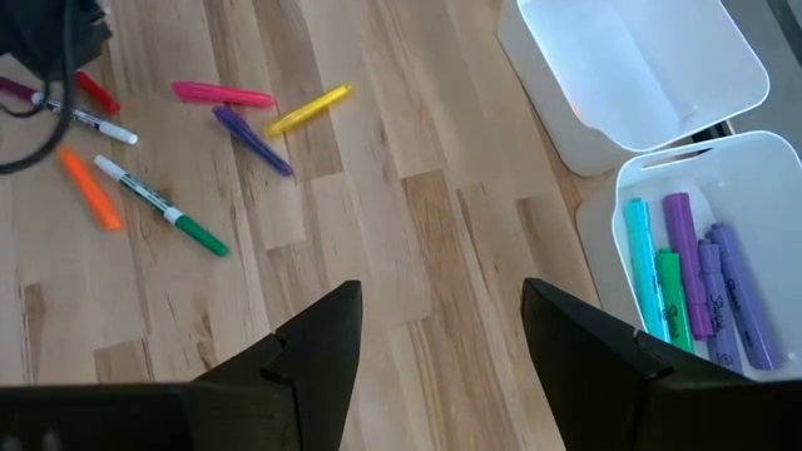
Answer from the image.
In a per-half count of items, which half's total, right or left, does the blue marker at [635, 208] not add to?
left
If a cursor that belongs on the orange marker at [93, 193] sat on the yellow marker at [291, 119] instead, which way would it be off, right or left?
right
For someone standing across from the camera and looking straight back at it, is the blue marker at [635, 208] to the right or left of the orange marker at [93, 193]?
left
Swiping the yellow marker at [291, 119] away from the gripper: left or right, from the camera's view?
left
